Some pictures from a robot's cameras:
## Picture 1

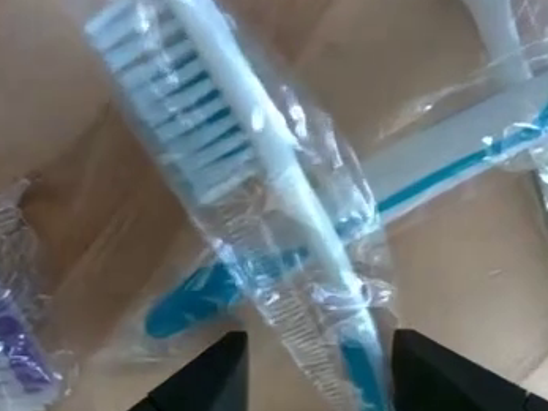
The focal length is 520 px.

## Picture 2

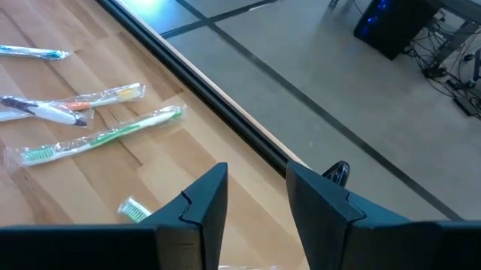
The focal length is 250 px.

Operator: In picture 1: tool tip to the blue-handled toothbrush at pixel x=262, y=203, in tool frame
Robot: 1.4cm to the left, 3.7cm up, 1.7cm back
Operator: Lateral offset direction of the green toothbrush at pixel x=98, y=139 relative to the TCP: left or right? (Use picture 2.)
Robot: Left
